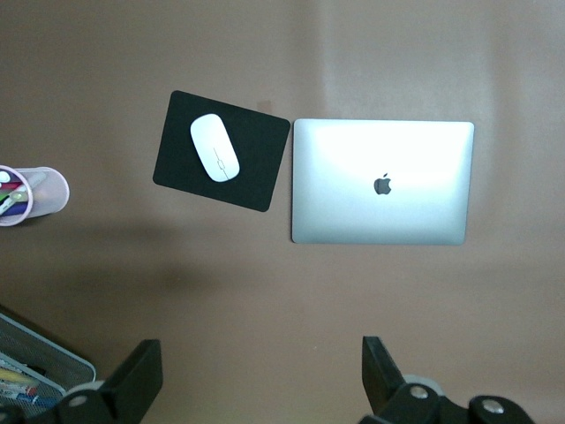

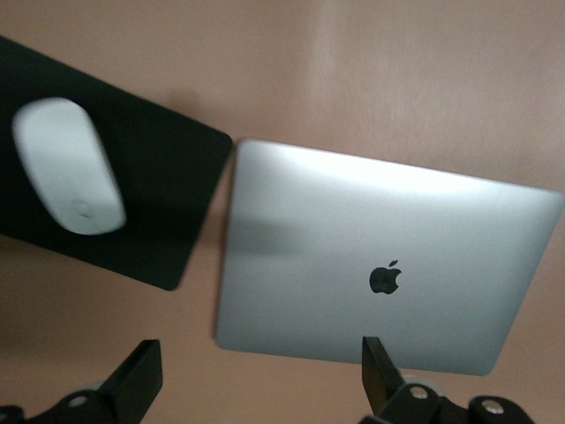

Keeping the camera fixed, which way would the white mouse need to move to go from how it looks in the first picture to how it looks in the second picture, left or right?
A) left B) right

A)

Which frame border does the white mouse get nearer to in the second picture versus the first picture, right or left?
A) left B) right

A)

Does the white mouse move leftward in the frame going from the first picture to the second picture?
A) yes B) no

A)

